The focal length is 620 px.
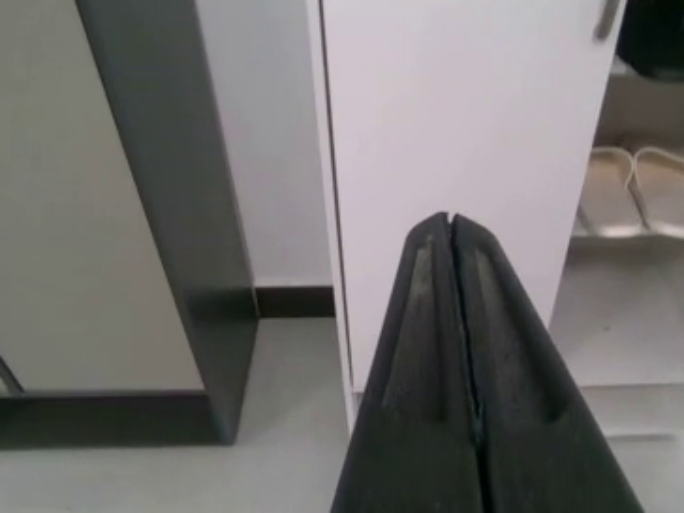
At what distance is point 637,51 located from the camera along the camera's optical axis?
0.573 meters

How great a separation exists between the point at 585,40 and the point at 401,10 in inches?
6.22

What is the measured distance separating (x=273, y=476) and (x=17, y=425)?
0.385m

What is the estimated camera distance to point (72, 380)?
0.826m

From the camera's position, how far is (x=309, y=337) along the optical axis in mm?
1069

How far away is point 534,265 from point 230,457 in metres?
0.531

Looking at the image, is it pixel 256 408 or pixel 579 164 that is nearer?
pixel 579 164

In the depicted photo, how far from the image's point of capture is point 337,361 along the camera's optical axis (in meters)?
1.036

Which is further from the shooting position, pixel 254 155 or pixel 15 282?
pixel 254 155

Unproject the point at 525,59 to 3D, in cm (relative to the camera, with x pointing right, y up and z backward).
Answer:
(15.8, 16.9, -51.5)

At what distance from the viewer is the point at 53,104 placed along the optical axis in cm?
56.7

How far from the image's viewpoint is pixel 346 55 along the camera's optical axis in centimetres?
52.0

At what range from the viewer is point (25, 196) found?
2.082 feet

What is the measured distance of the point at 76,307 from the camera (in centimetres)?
73.5

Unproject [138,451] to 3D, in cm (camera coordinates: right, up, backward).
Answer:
(-29.6, -28.7, -92.6)

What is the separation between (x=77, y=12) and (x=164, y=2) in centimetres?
17.9

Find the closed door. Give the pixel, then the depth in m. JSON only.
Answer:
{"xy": [459, 85], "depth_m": 0.533}
